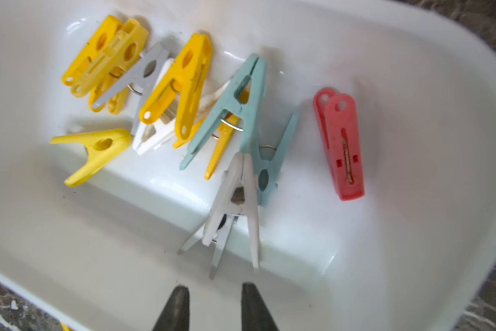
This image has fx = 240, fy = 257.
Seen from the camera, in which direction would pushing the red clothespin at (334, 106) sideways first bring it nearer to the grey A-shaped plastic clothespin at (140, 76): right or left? left
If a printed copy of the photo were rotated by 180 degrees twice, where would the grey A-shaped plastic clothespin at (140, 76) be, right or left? left
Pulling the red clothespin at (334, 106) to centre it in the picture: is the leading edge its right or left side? left
